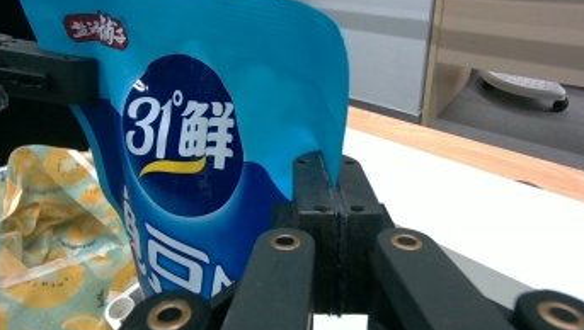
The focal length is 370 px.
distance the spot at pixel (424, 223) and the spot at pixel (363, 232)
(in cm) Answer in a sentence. Going straight from the spot at pixel (424, 223) to the spot at pixel (363, 232) covers 33.9 cm.
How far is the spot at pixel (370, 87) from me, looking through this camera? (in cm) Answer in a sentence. The spot at pixel (370, 87) is at a depth of 169.5 cm.
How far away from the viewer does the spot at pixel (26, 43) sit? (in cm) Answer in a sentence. In this image, the depth of the spot at pixel (26, 43) is roughly 17.5 cm.
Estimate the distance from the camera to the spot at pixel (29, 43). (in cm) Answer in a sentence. The z-distance from the camera to the spot at pixel (29, 43) is 17.5 cm.
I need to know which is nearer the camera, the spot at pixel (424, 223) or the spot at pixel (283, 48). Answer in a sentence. Of the spot at pixel (283, 48) and the spot at pixel (424, 223), the one nearer the lens is the spot at pixel (283, 48).
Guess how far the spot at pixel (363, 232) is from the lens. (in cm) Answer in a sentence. The camera depth at the spot at pixel (363, 232) is 8.0 cm.
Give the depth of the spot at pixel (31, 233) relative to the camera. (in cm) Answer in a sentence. The range from the camera to the spot at pixel (31, 233) is 39.9 cm.
